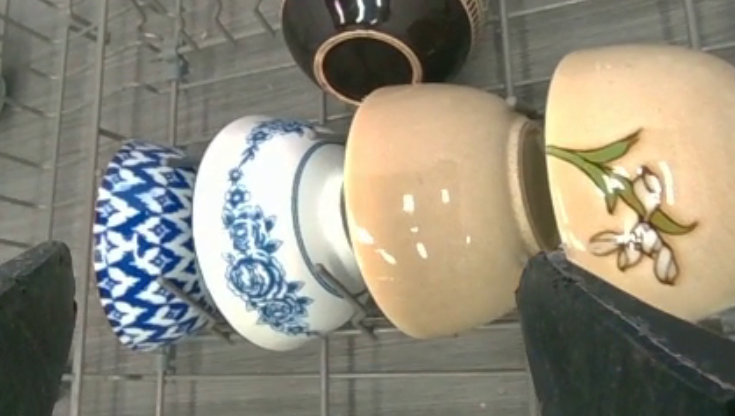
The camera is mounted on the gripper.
Estimate depth: pixel (x=558, y=413).
131 millimetres
Compute the depth of pixel (x=360, y=150) in camera coordinates.
305 millimetres
Pixel (x=399, y=92) is how far from the camera?
322 millimetres
Identify whichever of pixel (x=676, y=374) and pixel (x=699, y=171) lies farther from the camera.
pixel (x=699, y=171)
Depth reading at pixel (x=518, y=129)?
307 millimetres
i need the depth for pixel (x=406, y=264)
297 millimetres
